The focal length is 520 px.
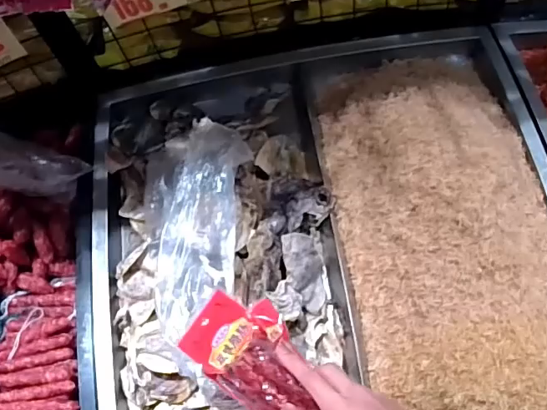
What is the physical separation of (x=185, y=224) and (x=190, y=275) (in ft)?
0.221

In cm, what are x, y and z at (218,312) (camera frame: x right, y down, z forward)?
(-5.5, 10.9, 51.1)

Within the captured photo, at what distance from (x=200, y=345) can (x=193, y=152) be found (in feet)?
0.957

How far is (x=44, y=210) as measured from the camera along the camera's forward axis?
854 millimetres

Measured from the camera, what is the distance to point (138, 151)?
0.863m

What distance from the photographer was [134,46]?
958 mm

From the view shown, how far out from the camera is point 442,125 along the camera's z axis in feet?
2.446

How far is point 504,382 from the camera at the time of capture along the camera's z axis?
0.618 metres

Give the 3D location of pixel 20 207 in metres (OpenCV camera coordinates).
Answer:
(-0.456, -0.002, 0.851)

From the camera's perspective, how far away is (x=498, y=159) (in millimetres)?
724

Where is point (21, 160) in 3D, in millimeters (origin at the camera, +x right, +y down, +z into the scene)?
(-467, -89, 876)

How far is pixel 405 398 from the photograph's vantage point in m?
0.683

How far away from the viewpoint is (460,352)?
0.642 metres

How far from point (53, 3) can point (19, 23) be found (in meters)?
0.499

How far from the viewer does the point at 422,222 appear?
2.341 ft
